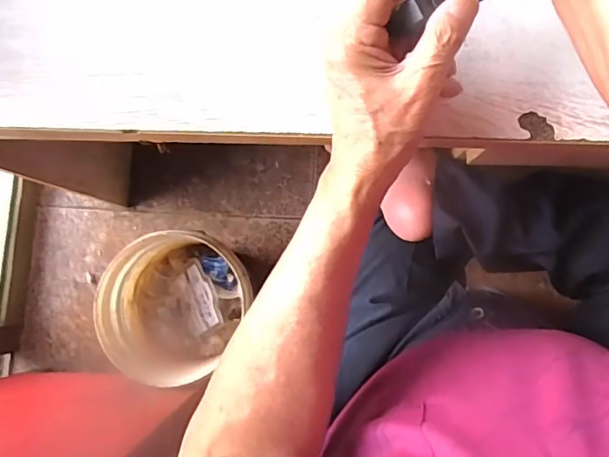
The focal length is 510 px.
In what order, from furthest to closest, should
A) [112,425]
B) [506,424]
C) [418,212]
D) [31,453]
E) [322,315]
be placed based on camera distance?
[112,425], [31,453], [418,212], [322,315], [506,424]

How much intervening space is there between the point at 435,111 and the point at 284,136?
112 millimetres

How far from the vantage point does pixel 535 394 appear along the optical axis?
319 mm

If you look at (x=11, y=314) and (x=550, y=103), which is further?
(x=11, y=314)

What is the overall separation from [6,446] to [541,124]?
123.6cm

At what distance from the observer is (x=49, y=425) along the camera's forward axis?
47.33 inches

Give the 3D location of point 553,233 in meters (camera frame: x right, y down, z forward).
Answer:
(0.265, 0.004, 0.531)

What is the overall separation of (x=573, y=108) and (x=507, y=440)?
0.232m

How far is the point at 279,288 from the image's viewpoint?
1.133 feet

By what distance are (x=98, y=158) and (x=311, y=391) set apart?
2.626ft

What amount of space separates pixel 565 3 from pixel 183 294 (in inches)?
35.31

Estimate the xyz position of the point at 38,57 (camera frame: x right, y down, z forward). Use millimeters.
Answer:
(-198, -128, 378)

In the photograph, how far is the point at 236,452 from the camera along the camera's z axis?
0.334 meters

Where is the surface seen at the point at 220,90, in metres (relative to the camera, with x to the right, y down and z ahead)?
(-0.061, -0.102, 0.370)

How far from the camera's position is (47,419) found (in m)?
1.191

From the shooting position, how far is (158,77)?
37.3 centimetres

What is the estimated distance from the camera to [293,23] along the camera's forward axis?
37.4 cm

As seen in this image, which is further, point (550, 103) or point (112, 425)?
point (112, 425)

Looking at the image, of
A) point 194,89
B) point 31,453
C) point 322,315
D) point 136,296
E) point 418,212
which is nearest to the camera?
point 322,315

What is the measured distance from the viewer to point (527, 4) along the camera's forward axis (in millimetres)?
362

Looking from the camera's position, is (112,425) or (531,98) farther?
(112,425)

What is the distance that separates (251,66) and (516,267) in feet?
1.186

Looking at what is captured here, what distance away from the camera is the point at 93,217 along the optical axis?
3.758 ft
